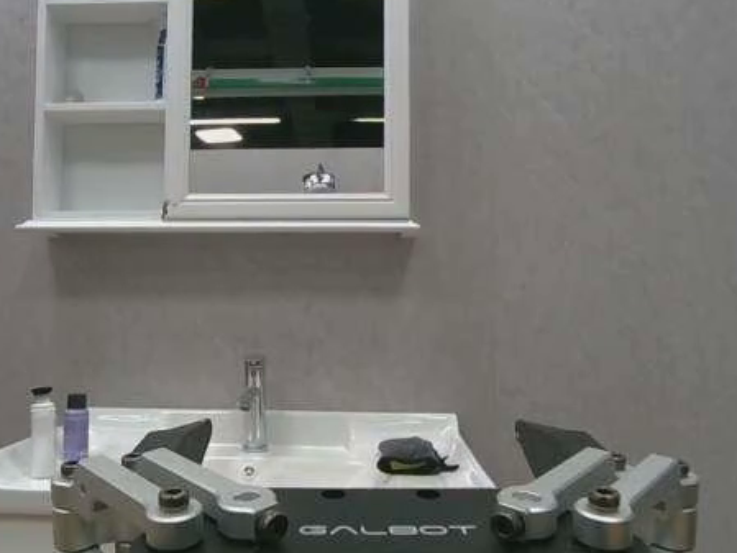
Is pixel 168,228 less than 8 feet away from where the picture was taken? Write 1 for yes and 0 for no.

1

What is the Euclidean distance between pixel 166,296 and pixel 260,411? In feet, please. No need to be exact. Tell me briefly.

Around 1 foot, point to point.

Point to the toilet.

I can't tell, because I don't see any toilet.

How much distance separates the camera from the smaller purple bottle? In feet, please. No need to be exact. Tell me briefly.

About 4 feet from the camera.

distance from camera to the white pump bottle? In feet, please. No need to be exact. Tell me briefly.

Somewhere near 3 feet.

